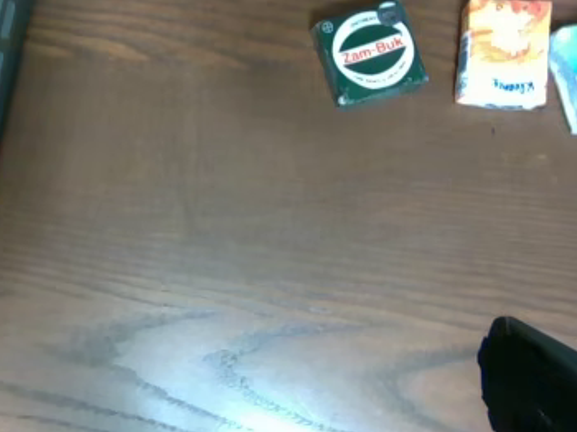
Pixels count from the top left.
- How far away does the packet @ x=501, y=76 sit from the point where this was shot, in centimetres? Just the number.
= 36.2
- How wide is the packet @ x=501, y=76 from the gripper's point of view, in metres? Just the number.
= 0.056
